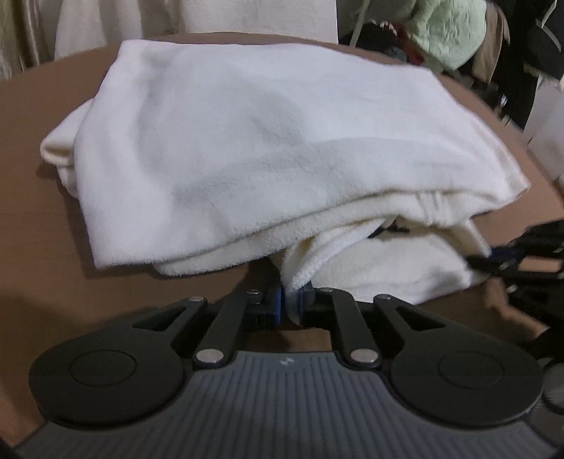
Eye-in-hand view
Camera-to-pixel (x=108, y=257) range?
12.2 cm
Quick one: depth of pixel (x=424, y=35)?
68.6 cm
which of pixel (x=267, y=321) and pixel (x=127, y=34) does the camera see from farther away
pixel (x=127, y=34)
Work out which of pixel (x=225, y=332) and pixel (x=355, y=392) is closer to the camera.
pixel (x=355, y=392)
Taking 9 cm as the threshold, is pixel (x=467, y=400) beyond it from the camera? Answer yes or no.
no
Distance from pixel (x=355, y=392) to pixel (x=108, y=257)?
13.8 cm
